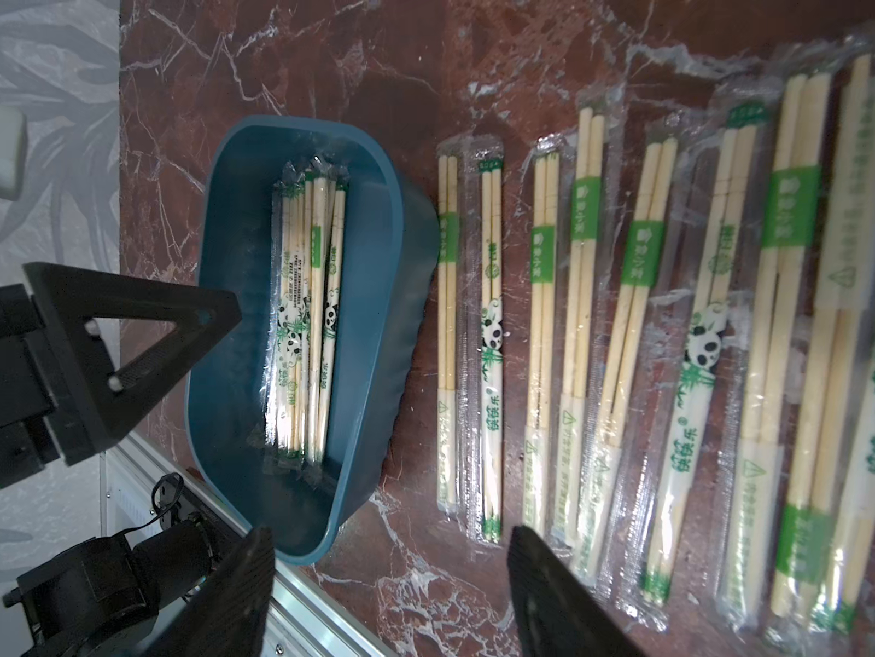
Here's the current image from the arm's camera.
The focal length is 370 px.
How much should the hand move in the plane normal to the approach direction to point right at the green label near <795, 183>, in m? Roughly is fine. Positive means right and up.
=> [0.15, 0.07]
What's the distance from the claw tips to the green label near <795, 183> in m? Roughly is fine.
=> 0.19
